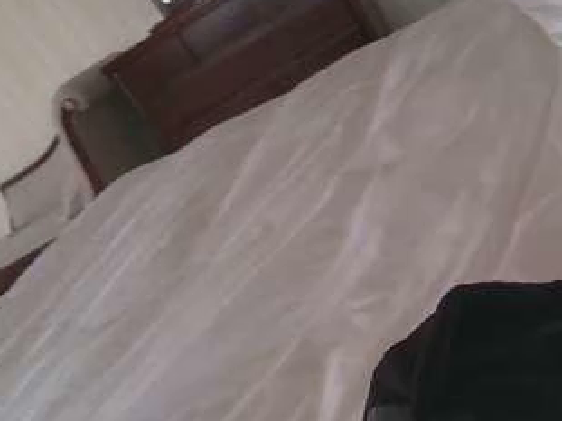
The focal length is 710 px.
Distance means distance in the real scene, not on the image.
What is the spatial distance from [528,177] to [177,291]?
1.539 ft

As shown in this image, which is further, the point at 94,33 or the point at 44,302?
the point at 94,33

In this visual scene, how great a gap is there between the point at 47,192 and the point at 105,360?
3.401m

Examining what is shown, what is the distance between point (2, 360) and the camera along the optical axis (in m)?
1.100

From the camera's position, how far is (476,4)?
1351 millimetres

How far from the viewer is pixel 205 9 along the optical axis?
3.170 meters

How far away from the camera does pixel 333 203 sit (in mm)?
846

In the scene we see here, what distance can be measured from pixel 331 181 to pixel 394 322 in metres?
0.394

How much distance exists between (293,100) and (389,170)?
2.347 ft

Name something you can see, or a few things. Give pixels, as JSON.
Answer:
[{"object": "black fabric", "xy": [510, 349]}]

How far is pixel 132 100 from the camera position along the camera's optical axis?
3.411 metres

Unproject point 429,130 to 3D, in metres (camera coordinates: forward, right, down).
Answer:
(0.857, 0.182, -0.097)

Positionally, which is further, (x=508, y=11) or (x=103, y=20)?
(x=103, y=20)

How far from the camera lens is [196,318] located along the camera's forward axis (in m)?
0.794

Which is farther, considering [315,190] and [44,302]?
[44,302]

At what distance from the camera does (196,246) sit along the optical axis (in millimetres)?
1037

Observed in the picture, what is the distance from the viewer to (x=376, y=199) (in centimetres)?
78.1

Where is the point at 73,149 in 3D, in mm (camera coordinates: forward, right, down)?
(3261, -886, -259)
